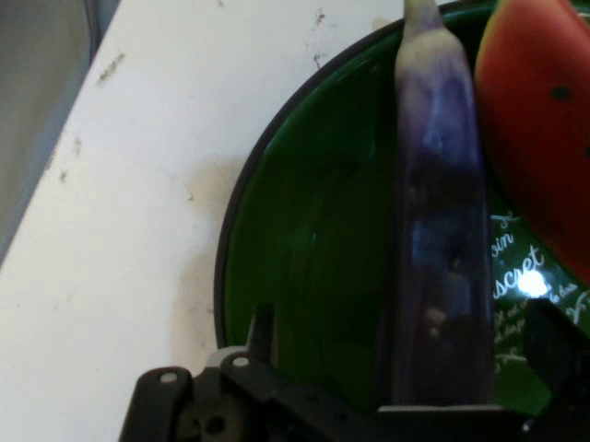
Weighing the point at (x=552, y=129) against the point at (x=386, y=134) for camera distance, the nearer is the point at (x=552, y=129).
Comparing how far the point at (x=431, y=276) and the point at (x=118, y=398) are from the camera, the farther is the point at (x=118, y=398).
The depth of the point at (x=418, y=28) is 8.1 inches.
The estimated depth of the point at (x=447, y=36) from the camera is 8.0 inches.
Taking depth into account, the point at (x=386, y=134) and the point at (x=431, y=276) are 2.9 inches apart.
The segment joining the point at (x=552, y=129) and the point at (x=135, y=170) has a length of 7.0 inches.
